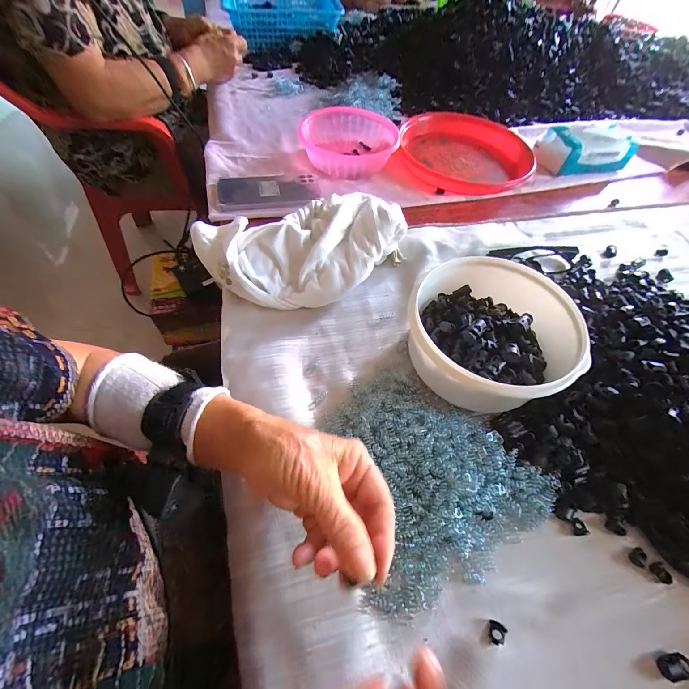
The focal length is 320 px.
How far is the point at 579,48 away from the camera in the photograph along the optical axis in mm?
776

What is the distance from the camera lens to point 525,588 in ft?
0.855

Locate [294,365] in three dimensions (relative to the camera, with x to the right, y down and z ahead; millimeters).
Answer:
(-55, 23, 355)

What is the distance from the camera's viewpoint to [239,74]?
88.2 centimetres

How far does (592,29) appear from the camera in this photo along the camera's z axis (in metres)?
0.806

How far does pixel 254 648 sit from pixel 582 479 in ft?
0.991

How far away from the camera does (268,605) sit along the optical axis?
0.243 metres

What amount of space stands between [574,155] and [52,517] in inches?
32.51

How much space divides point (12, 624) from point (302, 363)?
0.263 m

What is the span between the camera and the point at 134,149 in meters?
0.803

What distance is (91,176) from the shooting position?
3.075 ft

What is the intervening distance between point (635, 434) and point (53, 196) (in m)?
1.552

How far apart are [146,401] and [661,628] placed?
1.438 ft

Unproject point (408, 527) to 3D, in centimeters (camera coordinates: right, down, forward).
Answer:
(5.3, 15.2, 26.8)

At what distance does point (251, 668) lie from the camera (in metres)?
0.232

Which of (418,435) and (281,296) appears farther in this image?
(281,296)

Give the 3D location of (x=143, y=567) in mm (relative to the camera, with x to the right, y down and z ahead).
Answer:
(-158, 175, 254)

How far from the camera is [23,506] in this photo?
0.617 feet

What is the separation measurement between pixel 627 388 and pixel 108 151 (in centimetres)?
116.4

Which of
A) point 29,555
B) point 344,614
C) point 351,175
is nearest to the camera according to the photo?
point 29,555

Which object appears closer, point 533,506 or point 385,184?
point 533,506

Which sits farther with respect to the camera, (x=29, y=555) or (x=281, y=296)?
(x=281, y=296)

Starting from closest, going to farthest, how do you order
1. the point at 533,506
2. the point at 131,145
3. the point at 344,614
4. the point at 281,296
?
the point at 344,614 → the point at 533,506 → the point at 281,296 → the point at 131,145
